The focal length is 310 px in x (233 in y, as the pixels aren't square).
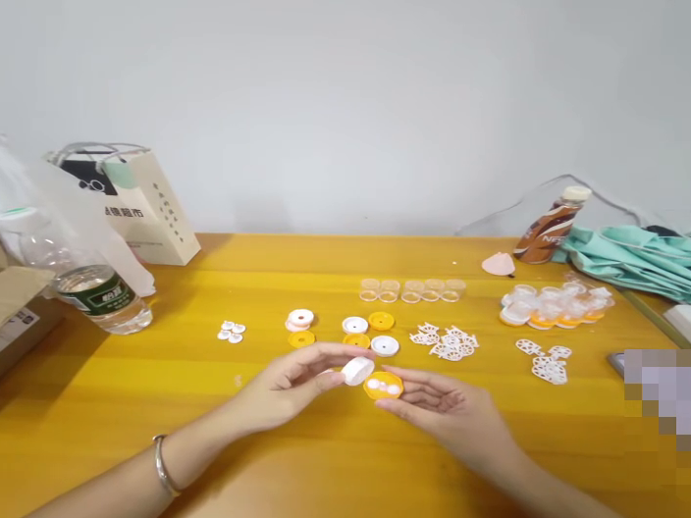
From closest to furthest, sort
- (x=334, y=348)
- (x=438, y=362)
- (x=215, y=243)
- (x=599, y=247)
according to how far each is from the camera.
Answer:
(x=334, y=348) < (x=438, y=362) < (x=599, y=247) < (x=215, y=243)

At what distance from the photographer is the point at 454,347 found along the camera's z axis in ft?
1.266

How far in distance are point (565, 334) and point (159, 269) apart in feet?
2.118

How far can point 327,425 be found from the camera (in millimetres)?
293

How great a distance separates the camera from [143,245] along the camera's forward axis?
52.7 cm

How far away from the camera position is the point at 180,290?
0.488 metres

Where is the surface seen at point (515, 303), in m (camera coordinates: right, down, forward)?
(0.225, 0.080, 0.421)

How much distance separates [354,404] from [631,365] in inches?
12.23

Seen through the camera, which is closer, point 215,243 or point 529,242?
point 529,242

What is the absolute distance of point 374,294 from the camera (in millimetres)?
472

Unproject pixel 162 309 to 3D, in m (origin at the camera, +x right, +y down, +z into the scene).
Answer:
(-0.282, 0.103, 0.448)

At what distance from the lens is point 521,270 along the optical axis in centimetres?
55.6

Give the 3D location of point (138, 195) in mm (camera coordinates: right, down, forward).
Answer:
(-298, -121, 440)

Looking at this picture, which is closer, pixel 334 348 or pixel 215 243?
pixel 334 348

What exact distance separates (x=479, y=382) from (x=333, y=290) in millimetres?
259

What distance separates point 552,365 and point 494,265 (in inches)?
9.42

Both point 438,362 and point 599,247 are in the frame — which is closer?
point 438,362

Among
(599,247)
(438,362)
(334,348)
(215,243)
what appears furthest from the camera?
(215,243)

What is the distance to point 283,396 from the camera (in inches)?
8.67

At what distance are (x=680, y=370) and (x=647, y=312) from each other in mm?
167

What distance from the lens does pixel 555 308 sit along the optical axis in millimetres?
414

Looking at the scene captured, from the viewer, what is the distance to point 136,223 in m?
0.479

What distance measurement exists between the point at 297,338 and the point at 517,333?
293 mm
